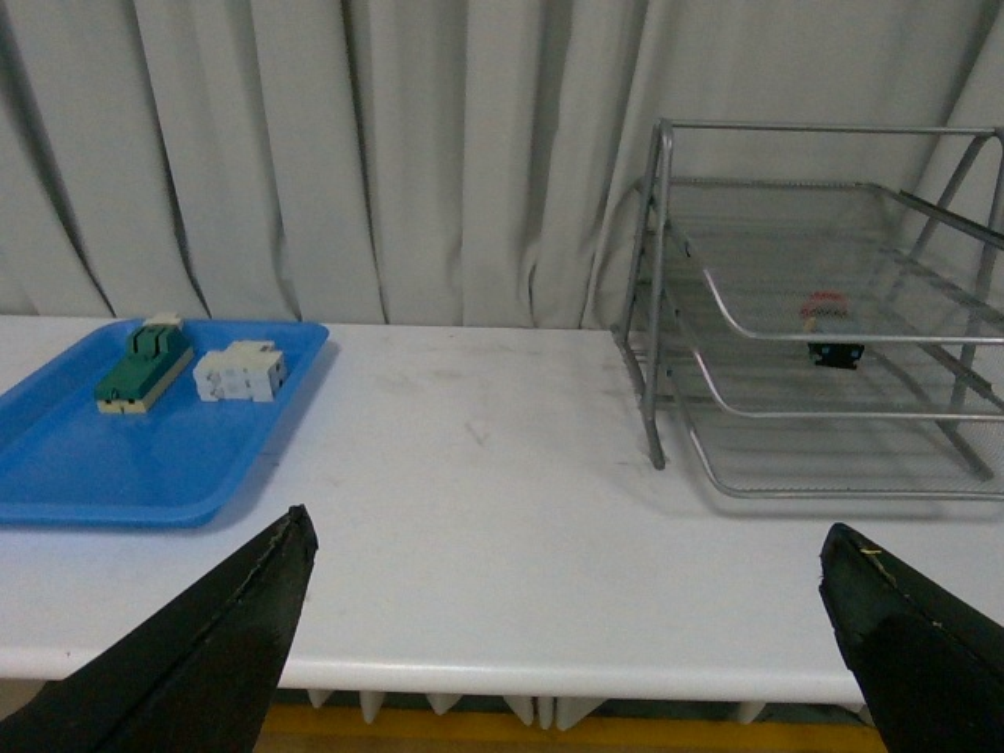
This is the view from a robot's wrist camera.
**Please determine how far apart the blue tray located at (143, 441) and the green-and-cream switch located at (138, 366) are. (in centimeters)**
9.3 cm

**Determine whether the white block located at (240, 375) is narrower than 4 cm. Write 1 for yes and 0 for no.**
0

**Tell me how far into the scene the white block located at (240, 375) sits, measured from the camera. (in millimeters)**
Somewhere near 593 mm.

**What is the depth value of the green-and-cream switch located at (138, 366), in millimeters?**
The green-and-cream switch located at (138, 366) sits about 608 mm away.

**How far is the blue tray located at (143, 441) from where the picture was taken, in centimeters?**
Close to 55.5 cm.

